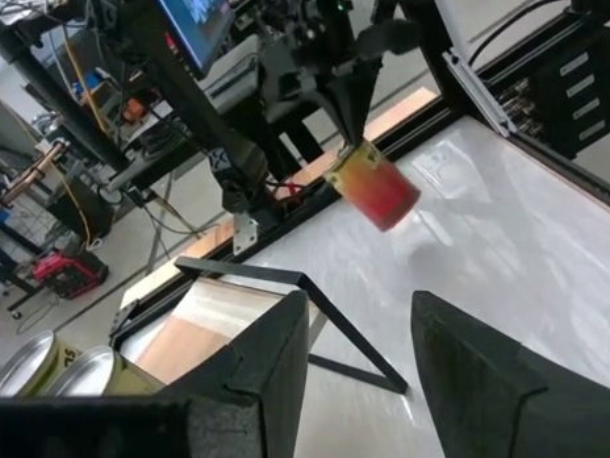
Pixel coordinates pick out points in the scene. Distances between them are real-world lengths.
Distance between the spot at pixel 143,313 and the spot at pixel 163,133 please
47.0 cm
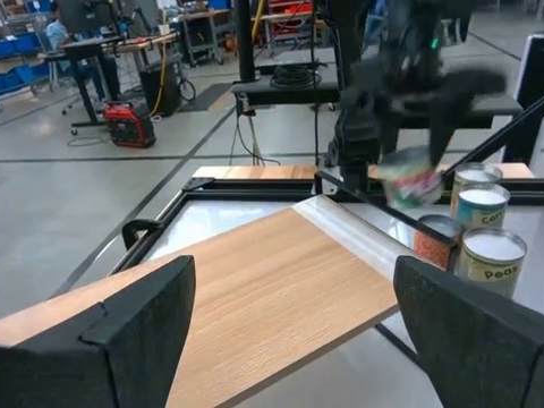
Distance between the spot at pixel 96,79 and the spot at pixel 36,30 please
190.8 cm
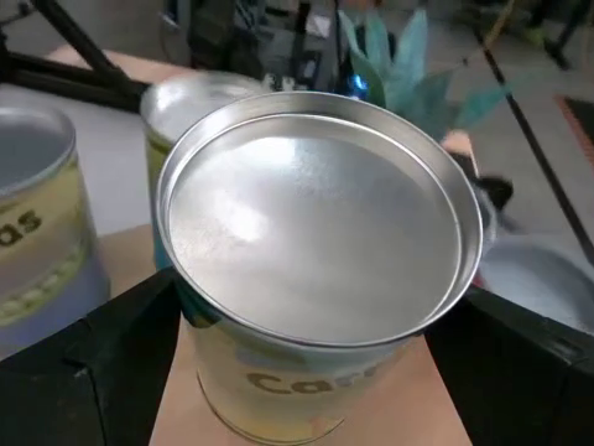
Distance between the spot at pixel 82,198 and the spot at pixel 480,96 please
37.4 cm
